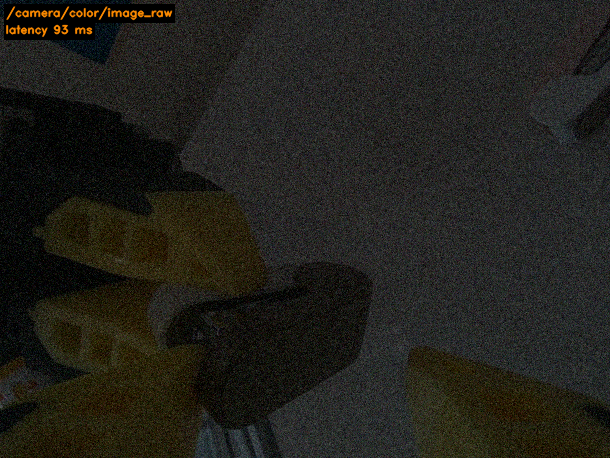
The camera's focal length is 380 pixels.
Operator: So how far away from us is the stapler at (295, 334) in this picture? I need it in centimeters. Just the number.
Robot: 9.5
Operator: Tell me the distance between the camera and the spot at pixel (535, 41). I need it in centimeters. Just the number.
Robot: 22.6
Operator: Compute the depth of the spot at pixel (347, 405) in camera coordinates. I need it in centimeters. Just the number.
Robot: 26.7
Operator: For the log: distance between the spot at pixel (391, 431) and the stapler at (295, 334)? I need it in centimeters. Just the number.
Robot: 18.7
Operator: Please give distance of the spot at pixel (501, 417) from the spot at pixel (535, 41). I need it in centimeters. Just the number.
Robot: 24.0
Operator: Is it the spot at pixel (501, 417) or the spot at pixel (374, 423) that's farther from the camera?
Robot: spot at pixel (374, 423)
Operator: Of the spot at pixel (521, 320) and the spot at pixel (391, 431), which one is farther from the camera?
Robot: spot at pixel (391, 431)
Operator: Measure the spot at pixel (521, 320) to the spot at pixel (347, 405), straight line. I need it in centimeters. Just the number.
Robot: 13.3
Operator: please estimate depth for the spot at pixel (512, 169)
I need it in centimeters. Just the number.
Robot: 22.0
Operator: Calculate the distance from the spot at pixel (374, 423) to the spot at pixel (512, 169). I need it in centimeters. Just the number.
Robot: 18.4
